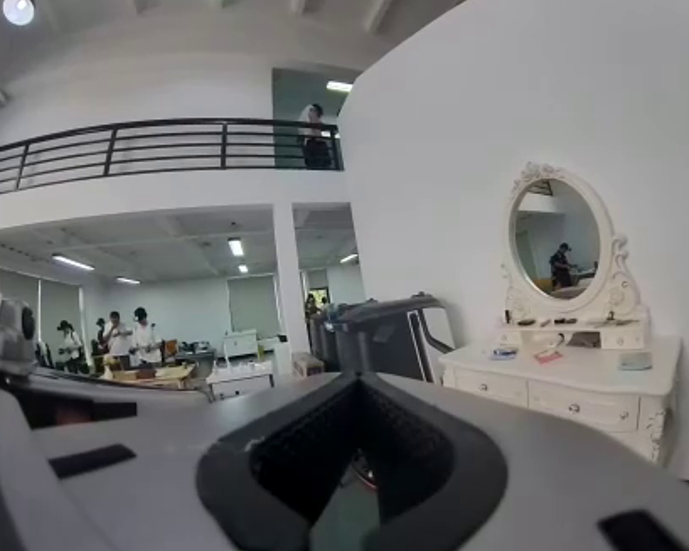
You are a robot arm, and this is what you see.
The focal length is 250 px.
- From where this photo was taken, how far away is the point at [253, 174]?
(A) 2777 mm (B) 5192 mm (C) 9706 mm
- (A) 2777 mm
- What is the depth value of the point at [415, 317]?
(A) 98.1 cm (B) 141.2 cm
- (B) 141.2 cm
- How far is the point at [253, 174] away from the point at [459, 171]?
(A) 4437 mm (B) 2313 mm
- (B) 2313 mm
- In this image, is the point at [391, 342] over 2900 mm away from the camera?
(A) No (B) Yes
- (A) No
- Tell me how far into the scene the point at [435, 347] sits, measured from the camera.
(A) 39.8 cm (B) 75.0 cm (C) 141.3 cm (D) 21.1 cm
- (C) 141.3 cm
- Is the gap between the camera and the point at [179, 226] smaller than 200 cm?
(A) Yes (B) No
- (B) No
